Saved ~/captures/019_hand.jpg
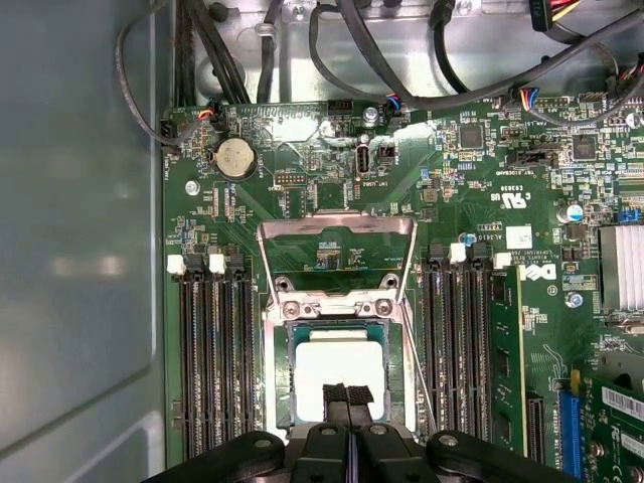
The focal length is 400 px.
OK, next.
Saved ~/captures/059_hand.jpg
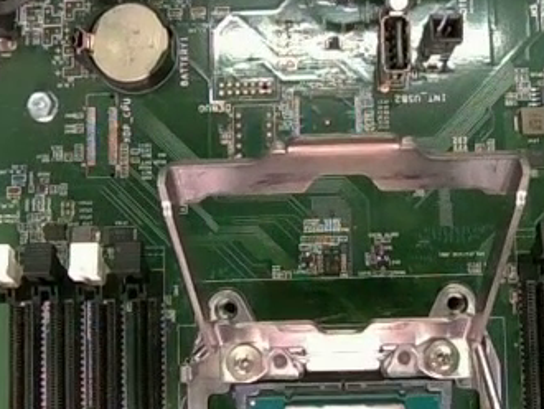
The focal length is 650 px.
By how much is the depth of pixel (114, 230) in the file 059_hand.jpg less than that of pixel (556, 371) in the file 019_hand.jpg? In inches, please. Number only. 1.4
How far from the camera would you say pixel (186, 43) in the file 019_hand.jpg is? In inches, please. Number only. 8.9
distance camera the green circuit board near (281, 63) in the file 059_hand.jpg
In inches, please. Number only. 6.5
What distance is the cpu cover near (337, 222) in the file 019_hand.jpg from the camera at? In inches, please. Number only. 8.1
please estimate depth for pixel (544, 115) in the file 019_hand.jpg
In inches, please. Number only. 7.5
